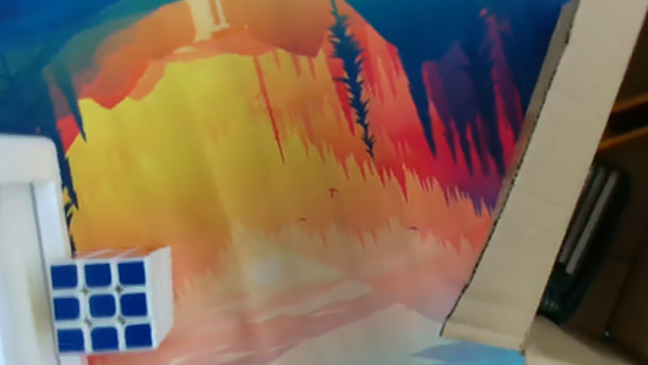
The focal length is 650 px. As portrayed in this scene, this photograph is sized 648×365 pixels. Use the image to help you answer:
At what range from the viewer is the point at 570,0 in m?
0.437

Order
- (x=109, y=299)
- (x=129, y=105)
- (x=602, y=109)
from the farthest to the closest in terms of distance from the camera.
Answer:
(x=129, y=105) → (x=109, y=299) → (x=602, y=109)

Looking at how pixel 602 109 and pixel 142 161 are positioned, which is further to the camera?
pixel 142 161

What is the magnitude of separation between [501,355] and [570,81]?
23.6 cm

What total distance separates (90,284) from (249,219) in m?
0.105

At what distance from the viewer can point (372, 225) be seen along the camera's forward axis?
44.1 centimetres

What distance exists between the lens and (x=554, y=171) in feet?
0.935

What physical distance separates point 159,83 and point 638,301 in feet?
1.115

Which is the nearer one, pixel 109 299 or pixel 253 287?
pixel 109 299

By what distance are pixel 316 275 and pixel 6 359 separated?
0.608 feet

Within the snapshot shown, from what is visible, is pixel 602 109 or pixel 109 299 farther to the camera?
pixel 109 299

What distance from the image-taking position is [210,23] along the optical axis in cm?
43.4

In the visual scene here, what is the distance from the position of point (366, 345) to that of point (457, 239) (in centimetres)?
9.6

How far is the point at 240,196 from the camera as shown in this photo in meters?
0.438

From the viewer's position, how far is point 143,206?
43.8cm

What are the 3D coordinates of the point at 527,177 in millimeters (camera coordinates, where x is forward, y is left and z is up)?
(276, -88, 2)

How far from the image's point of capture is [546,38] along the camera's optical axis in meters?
0.438

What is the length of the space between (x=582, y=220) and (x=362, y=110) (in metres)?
0.163

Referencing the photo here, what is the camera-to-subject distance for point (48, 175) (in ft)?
1.391

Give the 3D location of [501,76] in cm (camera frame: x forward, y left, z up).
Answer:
(43.8, -12.0, 7.2)

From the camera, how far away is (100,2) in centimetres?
43.3

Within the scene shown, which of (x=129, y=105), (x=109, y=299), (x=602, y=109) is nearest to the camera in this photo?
(x=602, y=109)

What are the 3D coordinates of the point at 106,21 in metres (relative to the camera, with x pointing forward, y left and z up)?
(0.433, 0.136, 0.101)
